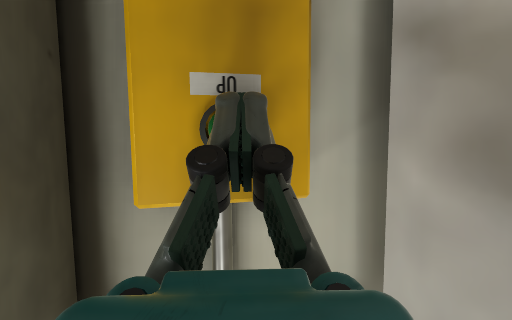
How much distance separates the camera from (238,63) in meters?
0.183

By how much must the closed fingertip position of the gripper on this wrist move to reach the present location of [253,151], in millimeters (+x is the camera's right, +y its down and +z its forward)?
(6, 12, -20)

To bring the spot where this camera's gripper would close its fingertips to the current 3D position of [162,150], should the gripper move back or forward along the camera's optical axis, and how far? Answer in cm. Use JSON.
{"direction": "forward", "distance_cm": 4.2}

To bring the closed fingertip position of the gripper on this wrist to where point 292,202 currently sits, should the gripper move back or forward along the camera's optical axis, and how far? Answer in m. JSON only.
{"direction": "back", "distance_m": 0.047}

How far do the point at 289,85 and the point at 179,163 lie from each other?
9.0 centimetres

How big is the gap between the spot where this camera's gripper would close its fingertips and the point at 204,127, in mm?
50

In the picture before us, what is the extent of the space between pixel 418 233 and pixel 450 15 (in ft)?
0.432

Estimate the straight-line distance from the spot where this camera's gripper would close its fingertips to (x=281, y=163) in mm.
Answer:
43

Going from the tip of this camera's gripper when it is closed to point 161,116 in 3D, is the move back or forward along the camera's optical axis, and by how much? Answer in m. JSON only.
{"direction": "forward", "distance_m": 0.040}

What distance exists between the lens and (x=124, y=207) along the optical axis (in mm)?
241

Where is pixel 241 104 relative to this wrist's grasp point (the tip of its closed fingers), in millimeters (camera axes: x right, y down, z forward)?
(0, -10, -6)

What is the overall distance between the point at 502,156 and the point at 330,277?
12.1cm

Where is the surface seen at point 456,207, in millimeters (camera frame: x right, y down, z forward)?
(112, 27, 157)

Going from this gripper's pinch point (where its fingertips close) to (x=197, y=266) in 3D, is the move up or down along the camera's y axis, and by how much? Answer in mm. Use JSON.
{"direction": "down", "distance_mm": 50}

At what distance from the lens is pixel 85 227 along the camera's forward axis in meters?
0.236

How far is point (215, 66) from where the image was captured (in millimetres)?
180

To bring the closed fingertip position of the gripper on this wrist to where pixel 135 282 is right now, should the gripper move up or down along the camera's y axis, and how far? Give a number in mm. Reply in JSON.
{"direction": "down", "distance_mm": 45}

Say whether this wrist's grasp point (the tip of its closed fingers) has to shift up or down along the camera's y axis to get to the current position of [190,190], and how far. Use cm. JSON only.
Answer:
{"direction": "down", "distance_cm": 2.5}

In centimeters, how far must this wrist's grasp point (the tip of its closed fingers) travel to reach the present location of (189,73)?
6.7

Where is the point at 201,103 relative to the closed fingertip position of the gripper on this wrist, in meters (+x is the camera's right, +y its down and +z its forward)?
(-0.028, -0.021, 0.044)
